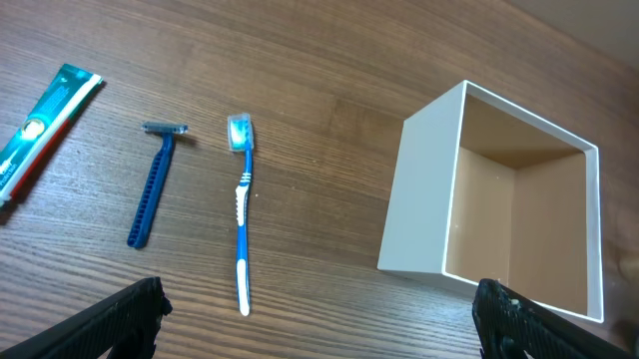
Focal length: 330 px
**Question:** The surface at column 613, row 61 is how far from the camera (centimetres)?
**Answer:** 59

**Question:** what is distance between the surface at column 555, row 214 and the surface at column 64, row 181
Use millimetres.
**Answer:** 496

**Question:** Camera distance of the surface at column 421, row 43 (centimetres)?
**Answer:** 44

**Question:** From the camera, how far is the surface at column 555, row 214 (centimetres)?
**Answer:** 37

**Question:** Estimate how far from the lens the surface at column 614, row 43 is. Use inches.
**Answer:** 22

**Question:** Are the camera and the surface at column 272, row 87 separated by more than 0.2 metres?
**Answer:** yes

